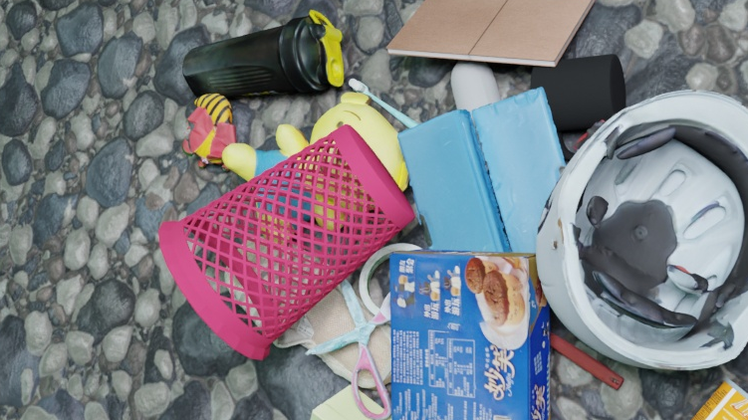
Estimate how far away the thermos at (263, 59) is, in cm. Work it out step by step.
Edges: (187, 84), (342, 35)
Physical size across the view ≈ 21.1 cm
Size in the image = √((342 - 187)² + (84 - 35)²) = 163 px
Focal length ≈ 910 px
Depth = focal length × physical size / size in the image = 910 × 21.1 / 163 = 117.8 cm
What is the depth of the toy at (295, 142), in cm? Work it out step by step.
Edges: (220, 156), (407, 169)
Physical size across the view ≈ 22.7 cm
Size in the image = √((407 - 220)² + (169 - 156)²) = 187 px
Depth = focal length × physical size / size in the image = 910 × 22.7 / 187 = 110.5 cm
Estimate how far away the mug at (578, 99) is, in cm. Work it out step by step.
Edges: (529, 85), (625, 85)
Physical size across the view ≈ 10.5 cm
Size in the image = 625 - 529 = 96 px
Depth = focal length × physical size / size in the image = 910 × 10.5 / 96 = 99.5 cm
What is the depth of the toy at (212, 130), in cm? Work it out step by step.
Edges: (208, 93), (208, 164)
Physical size across the view ≈ 9.3 cm
Size in the image = 164 - 93 = 71 px
Depth = focal length × physical size / size in the image = 910 × 9.3 / 71 = 119.2 cm
